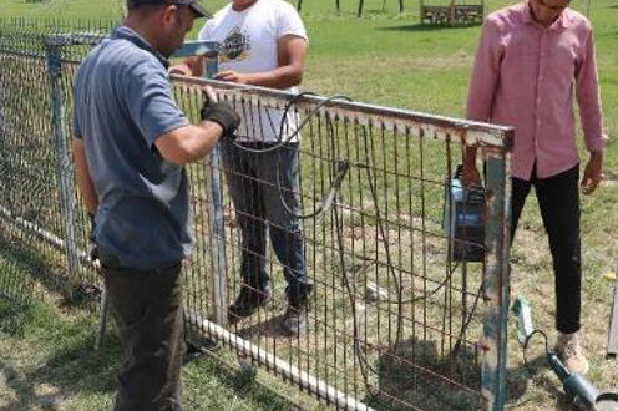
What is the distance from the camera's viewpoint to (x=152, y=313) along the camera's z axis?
9.84 ft

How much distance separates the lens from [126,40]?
2802 millimetres

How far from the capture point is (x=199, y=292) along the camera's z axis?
457 cm

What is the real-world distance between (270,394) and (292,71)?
1.62 metres

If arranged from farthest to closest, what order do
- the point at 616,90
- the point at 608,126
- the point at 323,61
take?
the point at 323,61, the point at 616,90, the point at 608,126

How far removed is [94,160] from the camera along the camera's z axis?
291cm

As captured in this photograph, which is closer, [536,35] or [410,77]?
[536,35]

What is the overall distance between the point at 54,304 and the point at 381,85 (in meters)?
9.37

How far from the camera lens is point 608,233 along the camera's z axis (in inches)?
237

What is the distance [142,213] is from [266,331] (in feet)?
5.92

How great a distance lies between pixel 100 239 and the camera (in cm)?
297

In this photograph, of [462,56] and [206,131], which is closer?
[206,131]

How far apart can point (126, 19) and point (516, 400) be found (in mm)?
2493

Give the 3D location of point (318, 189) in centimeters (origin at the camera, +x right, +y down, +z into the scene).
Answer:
(8, -14, 716)

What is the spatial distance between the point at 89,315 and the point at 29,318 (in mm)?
332

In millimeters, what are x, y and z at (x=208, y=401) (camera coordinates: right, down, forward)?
(-474, 932, 3941)

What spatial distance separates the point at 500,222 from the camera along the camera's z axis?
2709 millimetres

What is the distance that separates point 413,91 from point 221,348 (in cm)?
895

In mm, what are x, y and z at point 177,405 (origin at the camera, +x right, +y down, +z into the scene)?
(-539, 822, 3423)

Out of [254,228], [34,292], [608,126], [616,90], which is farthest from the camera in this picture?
[616,90]

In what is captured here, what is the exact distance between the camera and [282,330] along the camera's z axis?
4.53m

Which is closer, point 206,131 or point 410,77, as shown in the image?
point 206,131

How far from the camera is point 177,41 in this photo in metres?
2.92
